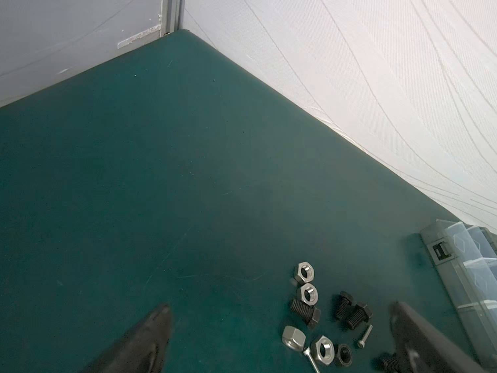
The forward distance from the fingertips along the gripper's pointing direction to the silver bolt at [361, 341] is 107 mm.
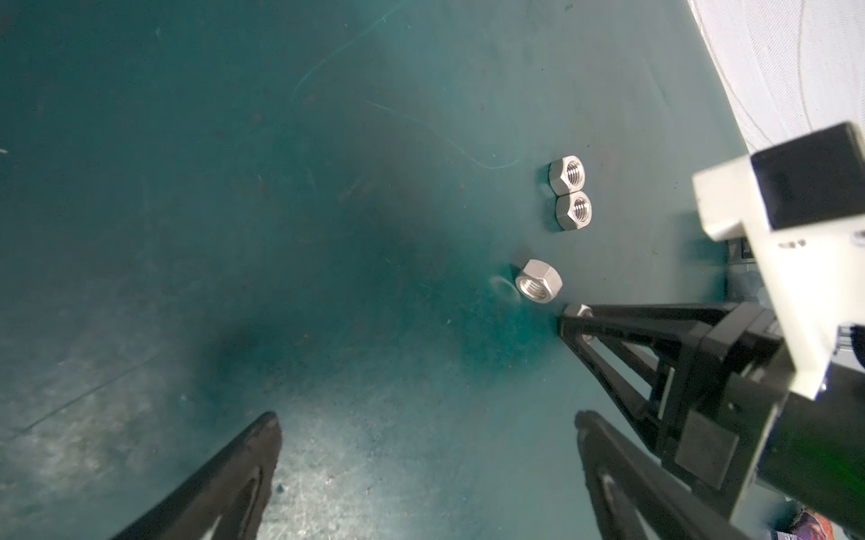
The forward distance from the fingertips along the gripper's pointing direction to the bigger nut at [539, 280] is 88 mm.
